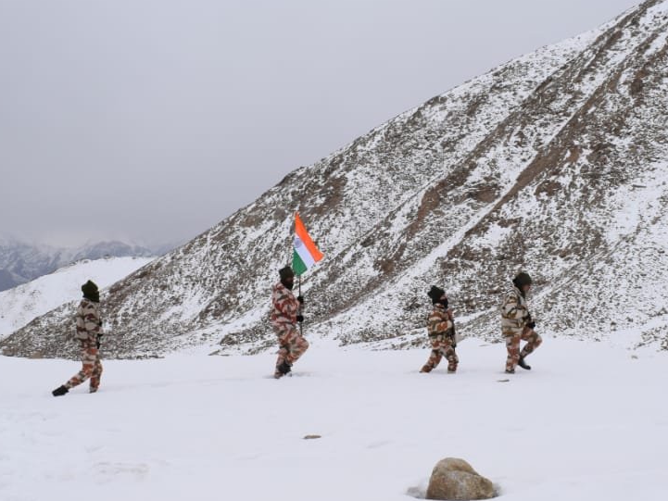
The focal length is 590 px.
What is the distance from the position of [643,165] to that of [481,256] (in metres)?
11.8

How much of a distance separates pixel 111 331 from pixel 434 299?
49.5m

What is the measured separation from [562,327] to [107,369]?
1887 centimetres

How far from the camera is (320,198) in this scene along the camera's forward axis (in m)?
61.3

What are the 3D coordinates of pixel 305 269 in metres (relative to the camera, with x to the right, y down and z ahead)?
(-0.99, 0.70, 21.16)

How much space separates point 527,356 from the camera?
18.2 m

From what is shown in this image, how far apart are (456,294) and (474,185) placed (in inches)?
563

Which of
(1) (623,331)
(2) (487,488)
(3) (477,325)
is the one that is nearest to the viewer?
(2) (487,488)

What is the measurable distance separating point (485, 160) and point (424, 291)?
17264mm

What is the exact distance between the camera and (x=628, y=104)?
42100 millimetres

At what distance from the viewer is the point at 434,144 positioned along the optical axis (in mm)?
59672

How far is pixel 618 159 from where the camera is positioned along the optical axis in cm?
3867

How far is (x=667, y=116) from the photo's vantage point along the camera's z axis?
40.1 m

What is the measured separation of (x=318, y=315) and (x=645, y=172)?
79.4 feet

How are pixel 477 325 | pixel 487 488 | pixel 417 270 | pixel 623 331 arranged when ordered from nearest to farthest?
pixel 487 488 → pixel 623 331 → pixel 477 325 → pixel 417 270

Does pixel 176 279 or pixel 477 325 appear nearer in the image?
pixel 477 325

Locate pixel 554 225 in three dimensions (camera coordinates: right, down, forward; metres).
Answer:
(14.05, -1.56, 37.02)

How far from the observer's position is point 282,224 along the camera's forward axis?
61.5m

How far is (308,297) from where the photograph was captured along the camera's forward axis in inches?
1891

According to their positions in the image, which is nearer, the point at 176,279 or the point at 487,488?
the point at 487,488

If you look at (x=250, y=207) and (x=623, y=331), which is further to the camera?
(x=250, y=207)

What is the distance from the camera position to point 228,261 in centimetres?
6097

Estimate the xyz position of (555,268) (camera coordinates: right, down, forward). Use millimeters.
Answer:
(12955, 1047, 33795)
